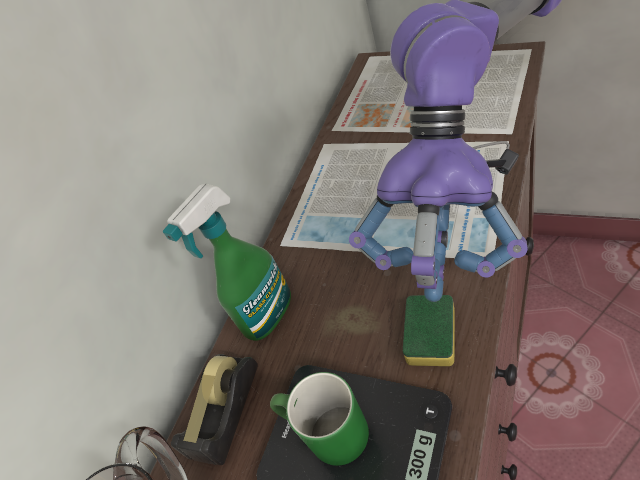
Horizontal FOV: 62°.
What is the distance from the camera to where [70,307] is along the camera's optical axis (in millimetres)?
599

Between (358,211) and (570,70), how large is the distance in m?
0.752

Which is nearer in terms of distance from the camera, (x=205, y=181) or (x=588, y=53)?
(x=205, y=181)

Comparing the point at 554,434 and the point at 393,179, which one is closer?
the point at 393,179

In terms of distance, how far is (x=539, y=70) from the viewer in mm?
1053

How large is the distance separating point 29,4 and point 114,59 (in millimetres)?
113

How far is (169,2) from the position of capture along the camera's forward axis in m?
0.701

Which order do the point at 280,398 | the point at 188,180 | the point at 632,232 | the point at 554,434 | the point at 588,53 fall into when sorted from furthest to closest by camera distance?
the point at 632,232, the point at 554,434, the point at 588,53, the point at 188,180, the point at 280,398

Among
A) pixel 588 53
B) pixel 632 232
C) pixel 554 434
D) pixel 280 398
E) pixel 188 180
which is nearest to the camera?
pixel 280 398

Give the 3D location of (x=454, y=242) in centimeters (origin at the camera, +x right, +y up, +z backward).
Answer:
(21.2, -0.4, -83.7)

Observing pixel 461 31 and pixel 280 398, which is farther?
pixel 280 398

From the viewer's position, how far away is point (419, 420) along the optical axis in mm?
653

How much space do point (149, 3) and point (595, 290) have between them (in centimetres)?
145.7

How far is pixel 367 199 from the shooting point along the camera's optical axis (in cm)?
95.1

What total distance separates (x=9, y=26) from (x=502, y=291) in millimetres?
672

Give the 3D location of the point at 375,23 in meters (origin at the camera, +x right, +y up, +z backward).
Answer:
(0.144, 0.562, -1.375)

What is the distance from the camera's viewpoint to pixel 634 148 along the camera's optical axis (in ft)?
4.628

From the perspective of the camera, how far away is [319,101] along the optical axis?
1.140 m

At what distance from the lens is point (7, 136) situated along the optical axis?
1.689 ft

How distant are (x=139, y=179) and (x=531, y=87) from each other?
2.497 feet

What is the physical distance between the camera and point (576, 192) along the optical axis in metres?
1.590

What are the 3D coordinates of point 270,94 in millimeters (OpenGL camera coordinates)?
(-89, 262, -954)

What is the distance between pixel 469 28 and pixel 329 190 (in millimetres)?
502
